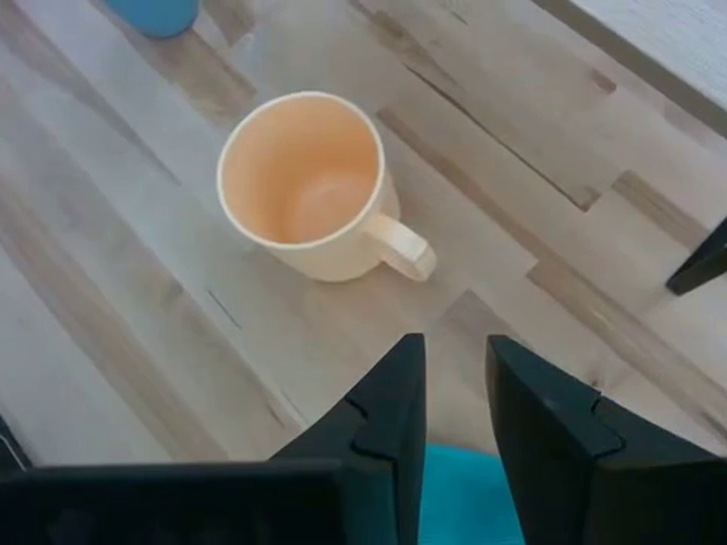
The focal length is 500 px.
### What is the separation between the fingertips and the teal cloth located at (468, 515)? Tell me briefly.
Close to 19.7 centimetres.

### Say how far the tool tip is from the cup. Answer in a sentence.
It measures 24.7 centimetres.

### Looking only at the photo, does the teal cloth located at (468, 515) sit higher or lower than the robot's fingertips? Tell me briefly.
The teal cloth located at (468, 515) is lower in the photo.

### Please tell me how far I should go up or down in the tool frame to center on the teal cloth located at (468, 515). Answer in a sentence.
Move the gripper 16.4 centimetres down.

